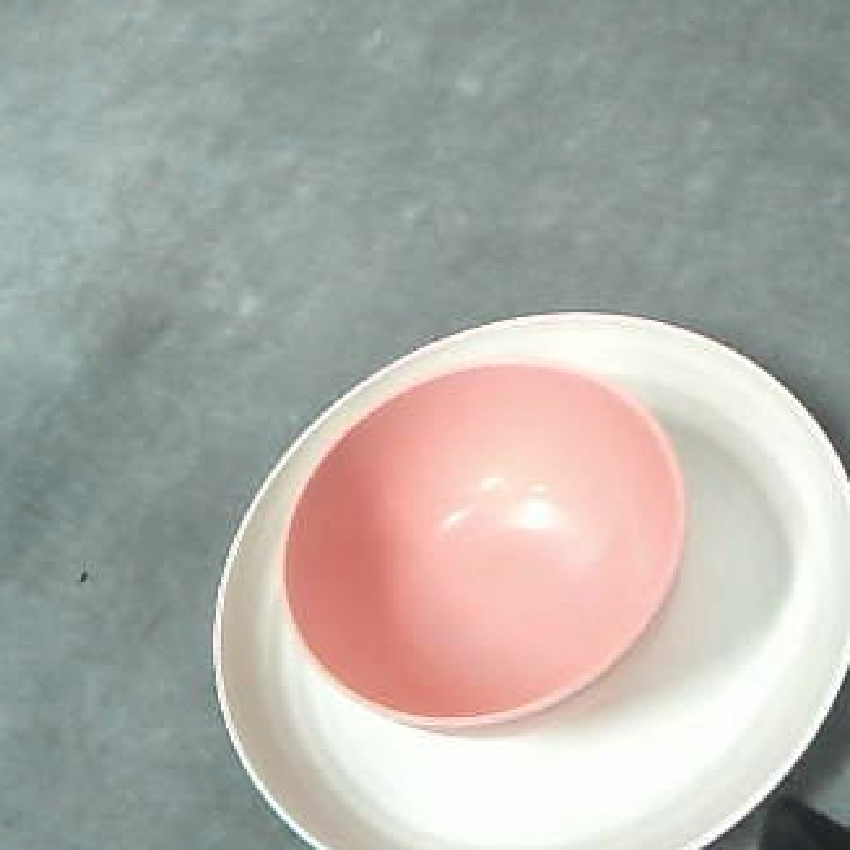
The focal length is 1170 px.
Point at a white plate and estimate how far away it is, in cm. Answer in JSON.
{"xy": [573, 801], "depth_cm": 34.2}
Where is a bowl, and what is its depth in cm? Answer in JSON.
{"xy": [484, 536], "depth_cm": 39.6}
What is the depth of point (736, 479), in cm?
37.5
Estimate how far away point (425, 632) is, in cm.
38.2
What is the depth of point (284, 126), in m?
0.545
